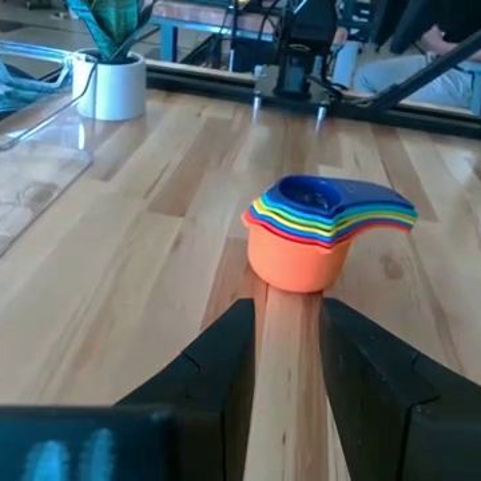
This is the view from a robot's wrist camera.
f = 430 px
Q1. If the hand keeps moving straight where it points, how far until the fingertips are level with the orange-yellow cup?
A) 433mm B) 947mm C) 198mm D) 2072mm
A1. C)

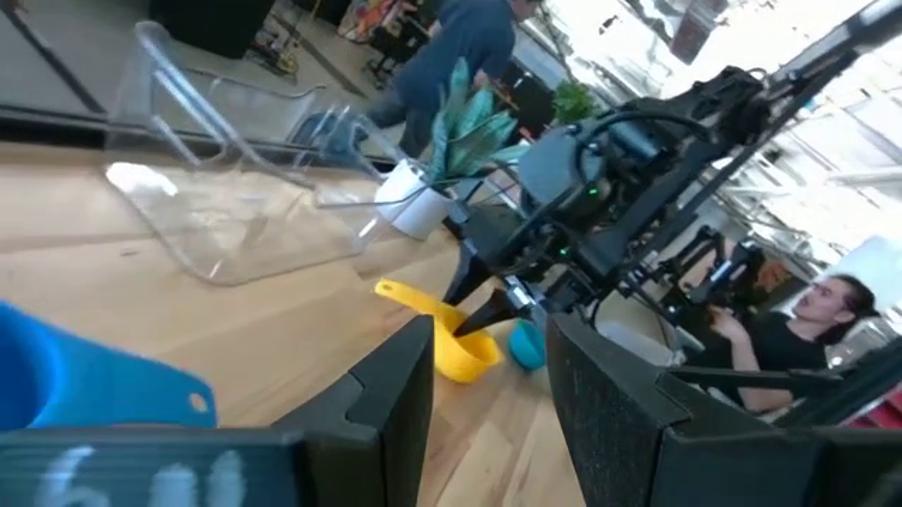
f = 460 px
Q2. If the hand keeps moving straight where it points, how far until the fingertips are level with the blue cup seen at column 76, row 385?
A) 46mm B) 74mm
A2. A)

